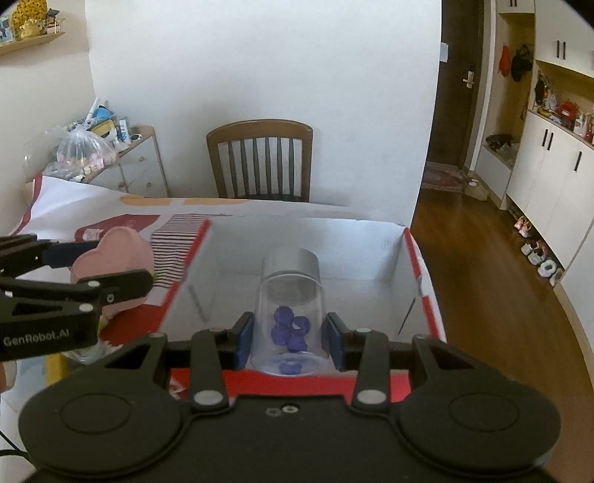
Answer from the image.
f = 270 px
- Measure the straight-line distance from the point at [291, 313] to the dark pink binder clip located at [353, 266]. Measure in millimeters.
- The camera can't see the dark pink binder clip from here.
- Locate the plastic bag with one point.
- [82, 149]
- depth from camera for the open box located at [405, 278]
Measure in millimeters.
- Roughly 336 mm.
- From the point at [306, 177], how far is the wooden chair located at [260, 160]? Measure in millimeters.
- Roughly 229 mm.
